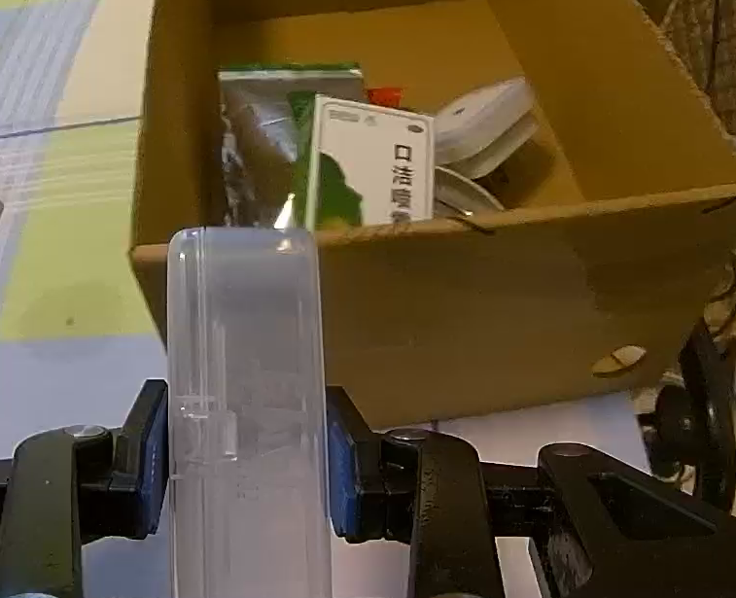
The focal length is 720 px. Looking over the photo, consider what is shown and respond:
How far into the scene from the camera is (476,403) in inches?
12.34

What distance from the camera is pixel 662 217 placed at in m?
0.227

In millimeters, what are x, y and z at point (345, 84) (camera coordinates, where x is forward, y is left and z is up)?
(405, 11, 122)

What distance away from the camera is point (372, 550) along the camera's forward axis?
27.5 centimetres

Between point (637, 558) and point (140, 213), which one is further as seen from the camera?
point (140, 213)

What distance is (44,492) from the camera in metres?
0.077

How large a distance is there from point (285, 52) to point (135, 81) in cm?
10.8

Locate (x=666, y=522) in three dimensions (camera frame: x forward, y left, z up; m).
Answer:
(0.080, -0.036, -0.027)

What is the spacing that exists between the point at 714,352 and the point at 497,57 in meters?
0.244

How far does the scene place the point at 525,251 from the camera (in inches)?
9.10

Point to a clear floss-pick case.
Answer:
[245, 382]

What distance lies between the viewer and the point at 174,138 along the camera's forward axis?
298mm

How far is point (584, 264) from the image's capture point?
242mm

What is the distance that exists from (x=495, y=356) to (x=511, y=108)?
0.483 feet

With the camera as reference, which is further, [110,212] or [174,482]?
[110,212]

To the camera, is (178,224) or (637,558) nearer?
(637,558)

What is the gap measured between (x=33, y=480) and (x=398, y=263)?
0.160m

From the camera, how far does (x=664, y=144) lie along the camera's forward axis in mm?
289
